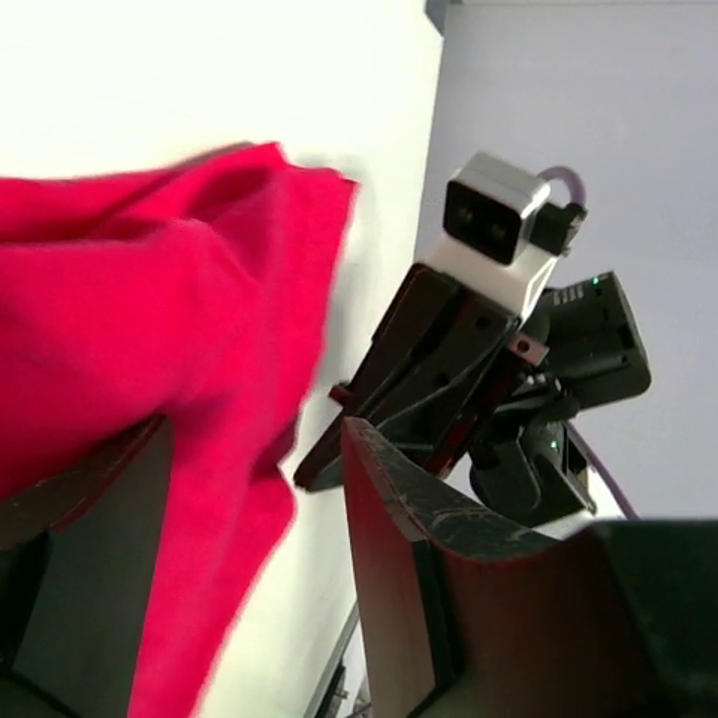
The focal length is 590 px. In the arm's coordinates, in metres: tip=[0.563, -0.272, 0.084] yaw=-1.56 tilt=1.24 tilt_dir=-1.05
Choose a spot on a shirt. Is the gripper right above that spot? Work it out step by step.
Shirt: pixel (80, 286)
Spot straight below the gripper: (65, 392)
Offset right in the picture ≈ -0.025 m (as if seen from straight overhead; perspective puts the point's pixel right of the landing spot)
Offset up in the picture ≈ 0.042 m
Picture right, in the arm's axes = (cos(yaw), sin(yaw)) = (cos(-1.56), sin(-1.56)) = (0.011, -1.000)
Picture up, in the arm's axes = (-sin(yaw), cos(yaw)) = (1.000, 0.011)
Move = offset right × picture right + offset up × picture up = -0.025 × (0.011, -1.000) + 0.042 × (1.000, 0.011) = (0.042, 0.025) m
Goal = tip + move = (0.563, -0.272) + (0.042, 0.025) = (0.605, -0.247) m
Distance to move = √(0.042² + 0.025²) = 0.049 m
Lined up (within 0.02 m)? 0.049 ≥ 0.02, so no
